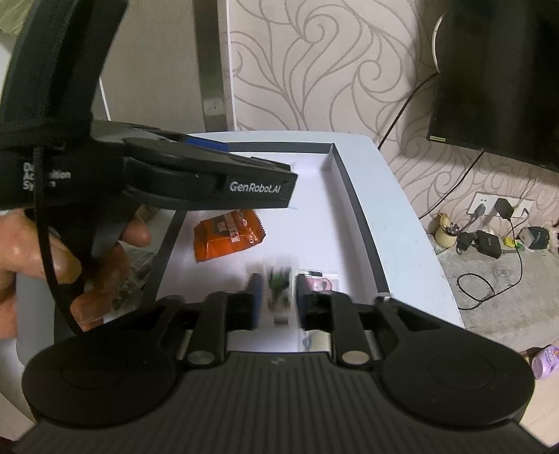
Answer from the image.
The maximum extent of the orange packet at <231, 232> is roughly 0.06 meters.
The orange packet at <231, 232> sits 0.22 meters from the camera.
